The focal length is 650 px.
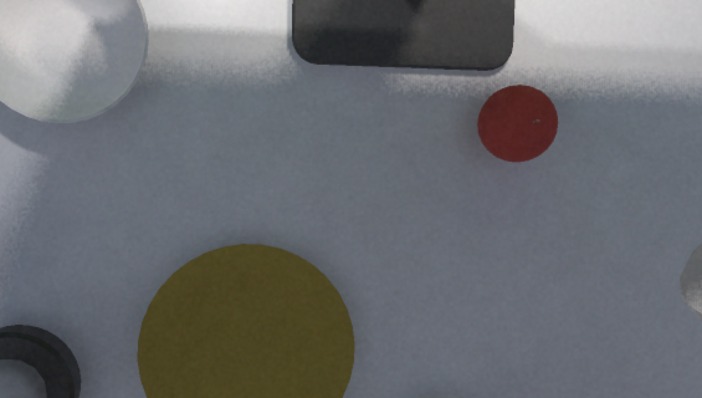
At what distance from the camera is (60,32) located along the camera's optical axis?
584 mm

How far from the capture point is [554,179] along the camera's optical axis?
68.6 cm

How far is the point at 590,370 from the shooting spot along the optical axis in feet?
2.310

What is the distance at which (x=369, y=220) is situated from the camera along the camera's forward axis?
25.66 inches

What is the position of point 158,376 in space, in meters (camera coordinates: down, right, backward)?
(0.169, -0.183, -0.609)

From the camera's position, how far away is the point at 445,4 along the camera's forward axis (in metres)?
0.645

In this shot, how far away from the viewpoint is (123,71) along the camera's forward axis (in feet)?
1.919

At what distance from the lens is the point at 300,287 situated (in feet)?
2.072

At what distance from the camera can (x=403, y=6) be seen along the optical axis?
2.089 ft

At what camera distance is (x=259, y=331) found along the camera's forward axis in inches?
24.92
